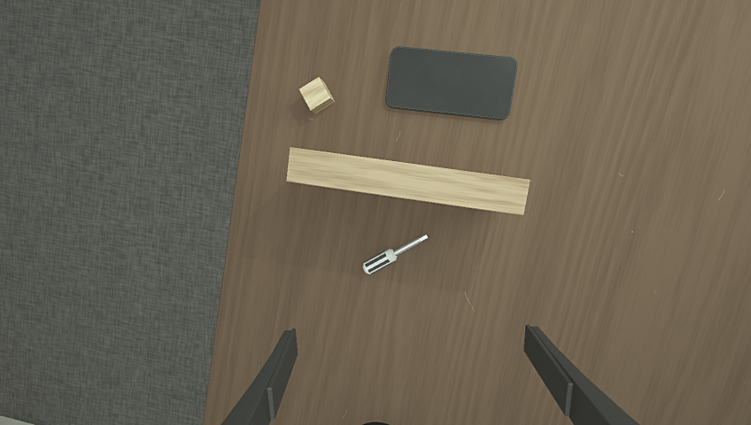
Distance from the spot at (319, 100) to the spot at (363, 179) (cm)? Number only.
13.6
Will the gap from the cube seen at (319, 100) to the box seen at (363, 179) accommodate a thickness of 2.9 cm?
Yes
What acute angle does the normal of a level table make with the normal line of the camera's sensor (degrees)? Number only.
9
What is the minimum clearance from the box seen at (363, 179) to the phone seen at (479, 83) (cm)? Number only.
6.5
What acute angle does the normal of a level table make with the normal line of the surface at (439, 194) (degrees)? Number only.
0
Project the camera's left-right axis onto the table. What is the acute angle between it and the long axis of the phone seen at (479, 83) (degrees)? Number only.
7
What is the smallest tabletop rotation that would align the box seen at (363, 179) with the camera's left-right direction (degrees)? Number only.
8
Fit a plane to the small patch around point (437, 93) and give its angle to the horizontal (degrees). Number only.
0
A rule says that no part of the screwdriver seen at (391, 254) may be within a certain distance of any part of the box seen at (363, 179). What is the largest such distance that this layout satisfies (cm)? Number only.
4.7
